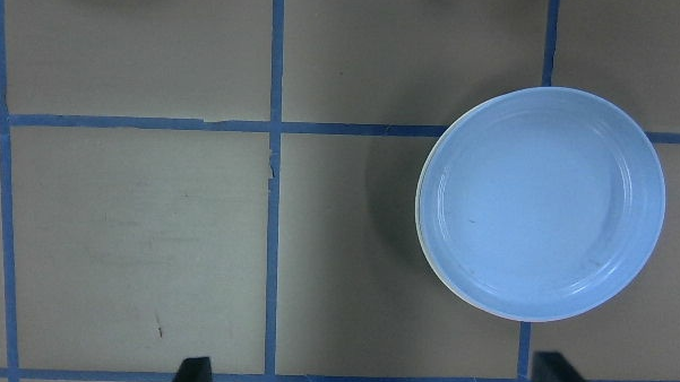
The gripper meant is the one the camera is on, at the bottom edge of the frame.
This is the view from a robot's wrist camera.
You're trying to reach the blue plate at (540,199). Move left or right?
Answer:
right
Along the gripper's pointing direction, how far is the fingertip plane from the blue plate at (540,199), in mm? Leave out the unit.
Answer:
324
